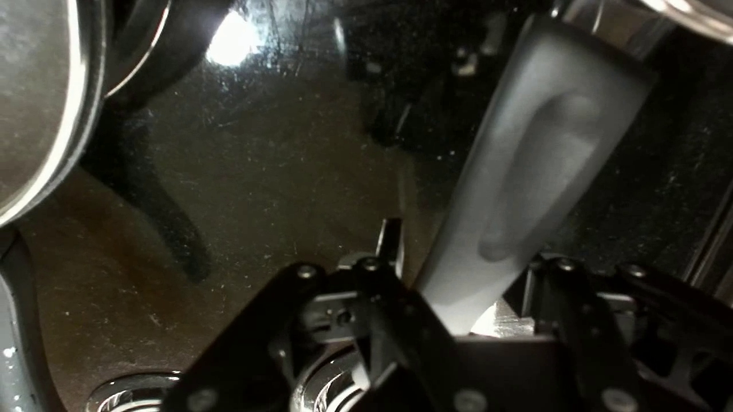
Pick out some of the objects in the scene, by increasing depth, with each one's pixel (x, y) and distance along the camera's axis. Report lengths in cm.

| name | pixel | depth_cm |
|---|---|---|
| gray handle | [564, 98] | 11.5 |
| shiny metal lid | [51, 51] | 17.9 |
| metal pot | [62, 58] | 18.0 |

